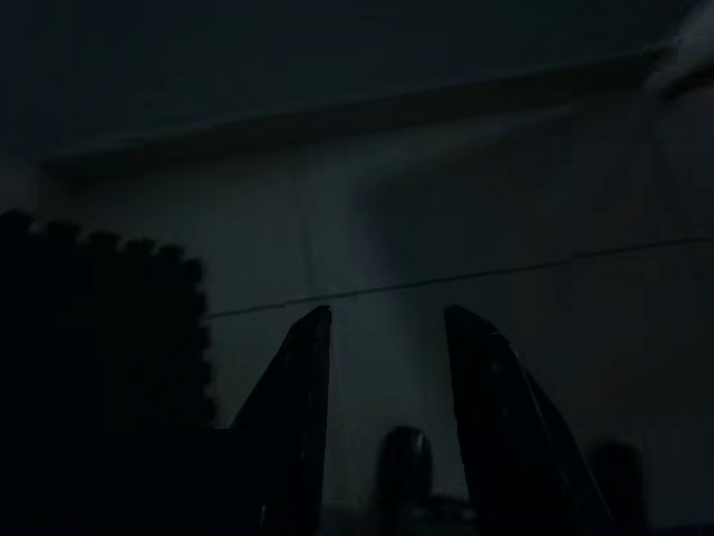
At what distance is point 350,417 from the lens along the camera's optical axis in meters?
0.641

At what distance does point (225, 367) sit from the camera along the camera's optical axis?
66.6 centimetres

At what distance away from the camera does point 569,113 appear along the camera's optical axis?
2.502 ft

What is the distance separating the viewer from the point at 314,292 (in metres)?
0.689

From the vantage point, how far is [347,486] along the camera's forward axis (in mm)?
615

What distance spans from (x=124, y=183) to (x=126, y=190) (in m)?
0.015

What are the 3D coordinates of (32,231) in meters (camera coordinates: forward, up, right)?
(0.469, 0.041, -0.344)

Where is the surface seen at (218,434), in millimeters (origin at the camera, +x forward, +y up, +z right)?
(70, -26, -22)

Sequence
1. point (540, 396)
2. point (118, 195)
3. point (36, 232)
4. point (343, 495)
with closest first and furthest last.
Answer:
1. point (540, 396)
2. point (36, 232)
3. point (343, 495)
4. point (118, 195)

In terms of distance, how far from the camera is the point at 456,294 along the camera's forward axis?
2.226 feet

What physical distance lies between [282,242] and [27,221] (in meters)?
0.338

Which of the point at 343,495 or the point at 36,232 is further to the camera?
the point at 343,495

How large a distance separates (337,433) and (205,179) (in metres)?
0.473

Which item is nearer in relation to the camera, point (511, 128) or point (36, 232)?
point (36, 232)

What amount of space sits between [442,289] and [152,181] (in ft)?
1.759

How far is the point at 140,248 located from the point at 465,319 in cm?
60.7

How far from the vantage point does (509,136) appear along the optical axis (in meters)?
0.764

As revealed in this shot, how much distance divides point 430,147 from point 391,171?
3.18 inches

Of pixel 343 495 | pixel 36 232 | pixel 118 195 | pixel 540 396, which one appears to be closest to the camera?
pixel 540 396

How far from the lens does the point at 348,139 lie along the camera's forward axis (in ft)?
2.486

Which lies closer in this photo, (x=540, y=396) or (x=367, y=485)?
(x=540, y=396)

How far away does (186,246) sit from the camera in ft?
2.405

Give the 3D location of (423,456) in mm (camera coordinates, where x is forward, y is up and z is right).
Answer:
(609, -254, 91)
